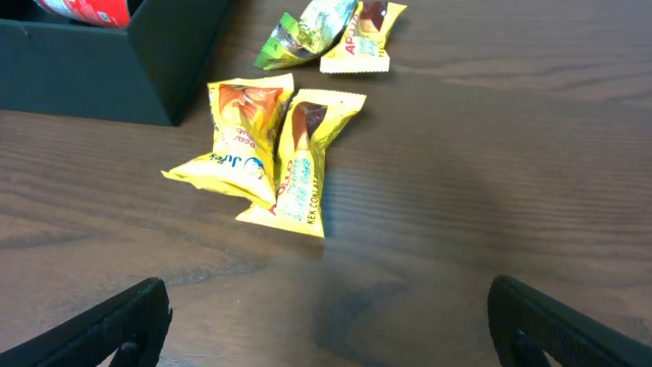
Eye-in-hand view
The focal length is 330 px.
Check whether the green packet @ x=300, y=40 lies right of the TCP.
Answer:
nope
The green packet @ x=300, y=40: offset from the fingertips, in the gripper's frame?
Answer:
0.8 inches to the left, then 2.6 inches up, then 8.2 inches forward
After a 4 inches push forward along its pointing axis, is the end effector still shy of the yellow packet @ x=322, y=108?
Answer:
yep
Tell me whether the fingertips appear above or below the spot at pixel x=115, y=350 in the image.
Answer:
above
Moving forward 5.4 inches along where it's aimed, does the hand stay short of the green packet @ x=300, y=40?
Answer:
yep
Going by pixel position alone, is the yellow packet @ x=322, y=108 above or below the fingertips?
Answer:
above
